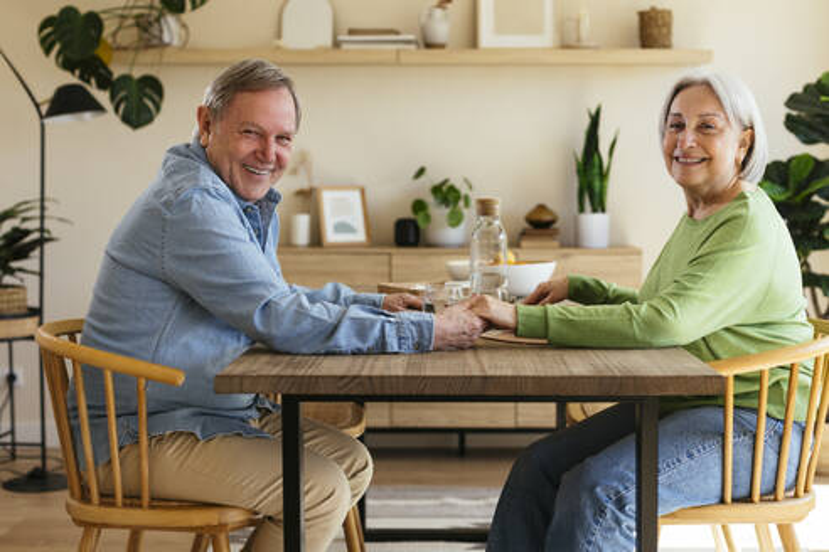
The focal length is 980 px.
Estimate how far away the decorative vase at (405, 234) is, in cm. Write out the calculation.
Edge pixels: (407, 217), (407, 247)
True span ≈ 13.1 cm
Span in pixels = 247 - 217 = 30 px
Distance from the camera = focal length * true span / span in pixels = 980 * 13.1 / 30 = 427.9 cm
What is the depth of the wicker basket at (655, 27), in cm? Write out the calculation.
Edge pixels: (654, 6), (654, 48)
True span ≈ 18.3 cm
Span in pixels = 48 - 6 = 42 px
Distance from the camera = focal length * true span / span in pixels = 980 * 18.3 / 42 = 427.0 cm
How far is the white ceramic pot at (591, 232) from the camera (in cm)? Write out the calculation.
Edge pixels: (593, 212), (593, 248)
True span ≈ 15.5 cm
Span in pixels = 248 - 212 = 36 px
Distance from the camera = focal length * true span / span in pixels = 980 * 15.5 / 36 = 421.9 cm
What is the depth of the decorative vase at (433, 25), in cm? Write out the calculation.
Edge pixels: (435, 3), (435, 48)
True span ≈ 19.4 cm
Span in pixels = 48 - 3 = 45 px
Distance from the camera = focal length * true span / span in pixels = 980 * 19.4 / 45 = 422.5 cm
